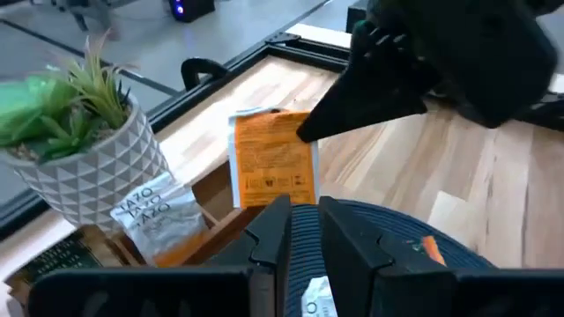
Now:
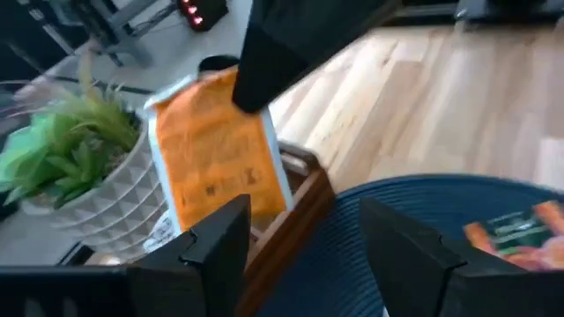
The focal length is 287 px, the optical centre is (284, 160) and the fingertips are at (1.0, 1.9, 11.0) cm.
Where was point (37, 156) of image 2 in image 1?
[32, 113]
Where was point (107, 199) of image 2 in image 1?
[88, 165]
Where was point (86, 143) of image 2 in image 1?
[81, 113]
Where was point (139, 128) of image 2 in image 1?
[127, 110]
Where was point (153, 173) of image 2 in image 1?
[134, 151]
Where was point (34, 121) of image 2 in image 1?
[32, 81]
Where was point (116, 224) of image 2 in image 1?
[89, 189]
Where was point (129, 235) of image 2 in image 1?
[96, 202]
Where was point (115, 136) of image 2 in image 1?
[107, 112]
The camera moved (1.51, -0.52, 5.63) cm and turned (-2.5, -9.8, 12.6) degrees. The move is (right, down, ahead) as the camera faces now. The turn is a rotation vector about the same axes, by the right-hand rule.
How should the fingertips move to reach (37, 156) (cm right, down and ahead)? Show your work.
In image 1: (32, 113)
Lens distortion: small
Corrected for the turn = (32, 113) rotated by (2.5, 9.8, -12.6) degrees = (103, 151)
Shift in x = 103 − 37 = 66 px
Pixels from centre = 103 − 284 = -181 px
Depth = (focal length × move right − pixels from centre × move ahead) ÷ shift = (287 × 1.51 − (-181) × 5.63) ÷ 66 = (433.37 − (-1019.03)) ÷ 66 = 1452.4 ÷ 66 = 22.0 cm
Right of the camera ≈ -19.2 cm
Down from the camera ≈ -0.4 cm
Offset = (right, down, depth) − fingertips = (-19.2, -0.4, 22.0) − (1.0, 1.9, 11.0) = (-20.2, -2.3, 11.0) cm
Between the fingers? no
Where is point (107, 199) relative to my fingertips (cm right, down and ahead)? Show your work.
In image 1: (88, 165)
Lens distortion: small
Corrected for the turn = (88, 165) rotated by (2.5, 9.8, -12.6) degrees = (157, 186)
Shift in x = 157 − 107 = 50 px
Pixels from centre = 157 − 284 = -127 px
Depth = (focal length × move right − pixels from centre × move ahead) ÷ shift = (287 × 1.51 − (-127) × 5.63) ÷ 50 = (433.37 − (-715.01)) ÷ 50 = 1148.38 ÷ 50 = 23.0 cm
Right of the camera ≈ -14.4 cm
Down from the camera ≈ 3.1 cm
Offset = (right, down, depth) − fingertips = (-14.4, 3.1, 23.0) − (1.0, 1.9, 11.0) = (-15.4, 1.2, 12.0) cm
Between the fingers? no
